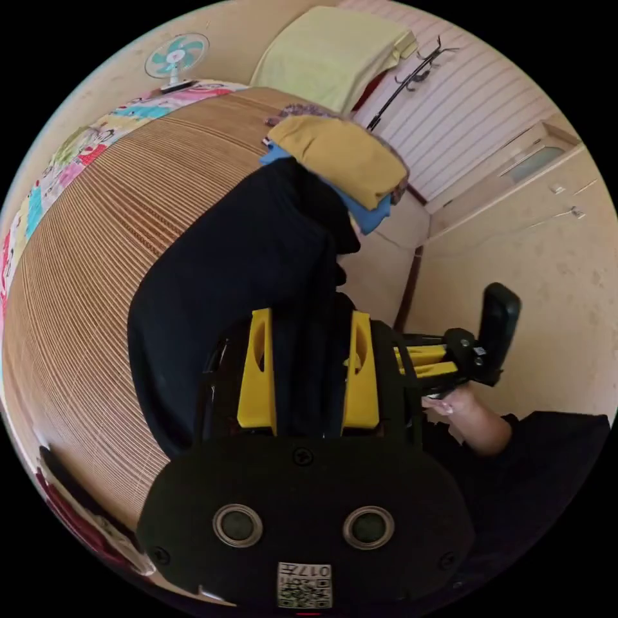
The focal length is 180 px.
### Could you estimate how far the spot at pixel (344,159) is from the camera?
roughly 0.363 m

